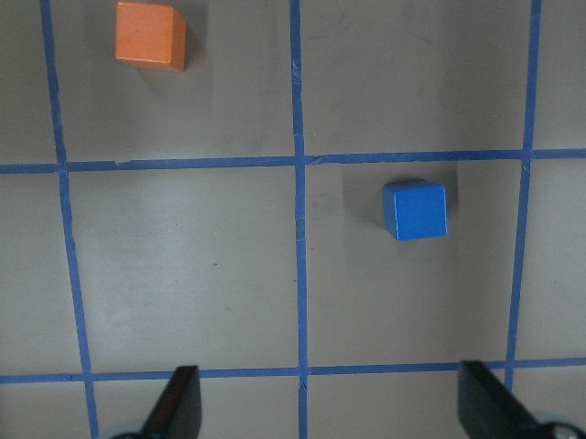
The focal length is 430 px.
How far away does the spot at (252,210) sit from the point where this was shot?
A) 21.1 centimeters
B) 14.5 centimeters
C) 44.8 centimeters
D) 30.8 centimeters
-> C)
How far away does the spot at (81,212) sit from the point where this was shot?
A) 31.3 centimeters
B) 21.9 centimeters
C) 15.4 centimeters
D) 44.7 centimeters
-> D)
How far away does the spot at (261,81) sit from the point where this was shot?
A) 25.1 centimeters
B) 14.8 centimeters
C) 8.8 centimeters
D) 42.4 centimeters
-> D)
